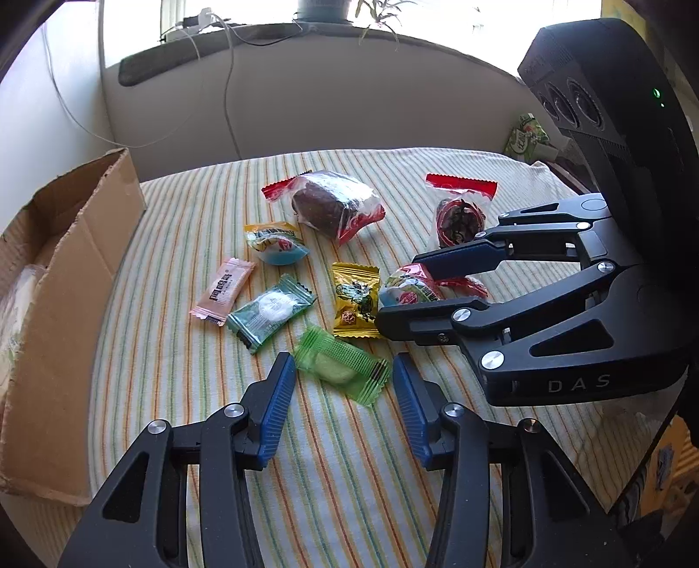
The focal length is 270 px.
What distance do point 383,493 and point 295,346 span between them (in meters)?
0.080

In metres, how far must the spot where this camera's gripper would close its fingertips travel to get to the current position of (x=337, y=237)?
0.074

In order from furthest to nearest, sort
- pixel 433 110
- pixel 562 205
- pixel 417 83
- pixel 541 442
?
1. pixel 433 110
2. pixel 417 83
3. pixel 562 205
4. pixel 541 442

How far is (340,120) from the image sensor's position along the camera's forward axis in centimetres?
54.0

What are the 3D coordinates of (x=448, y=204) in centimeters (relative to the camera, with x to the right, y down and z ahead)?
(6.8, -5.5, 15.8)

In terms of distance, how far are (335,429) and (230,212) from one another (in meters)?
0.170

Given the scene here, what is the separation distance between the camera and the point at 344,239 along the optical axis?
0.162m

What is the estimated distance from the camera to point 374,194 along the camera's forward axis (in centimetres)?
17.2

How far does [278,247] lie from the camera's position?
5.83 inches

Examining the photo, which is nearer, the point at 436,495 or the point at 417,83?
the point at 436,495

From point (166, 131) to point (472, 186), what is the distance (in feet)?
1.987

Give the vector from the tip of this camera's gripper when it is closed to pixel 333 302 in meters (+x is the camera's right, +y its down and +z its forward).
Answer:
(-0.005, -0.028, 0.017)

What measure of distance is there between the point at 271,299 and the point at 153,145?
0.586m

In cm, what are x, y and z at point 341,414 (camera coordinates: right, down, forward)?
(-0.1, 5.4, 10.8)

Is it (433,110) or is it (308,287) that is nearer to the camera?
(308,287)

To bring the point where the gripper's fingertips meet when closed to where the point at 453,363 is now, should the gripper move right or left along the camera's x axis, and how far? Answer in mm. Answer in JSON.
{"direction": "right", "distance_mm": 57}

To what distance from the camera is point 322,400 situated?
0.112m

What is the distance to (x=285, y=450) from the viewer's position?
0.310ft

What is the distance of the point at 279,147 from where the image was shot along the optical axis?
0.547 metres

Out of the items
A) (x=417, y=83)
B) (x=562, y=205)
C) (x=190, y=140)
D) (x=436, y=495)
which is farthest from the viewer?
(x=417, y=83)

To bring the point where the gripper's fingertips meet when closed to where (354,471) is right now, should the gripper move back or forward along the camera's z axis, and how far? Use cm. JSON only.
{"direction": "back", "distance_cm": 3.9}

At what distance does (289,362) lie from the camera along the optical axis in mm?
109

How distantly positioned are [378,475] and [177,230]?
0.204m

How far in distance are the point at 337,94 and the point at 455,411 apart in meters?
0.631

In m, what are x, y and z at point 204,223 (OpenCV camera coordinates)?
(-0.106, -0.051, 0.180)

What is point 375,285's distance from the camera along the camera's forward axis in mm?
146

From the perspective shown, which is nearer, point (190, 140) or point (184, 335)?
point (184, 335)
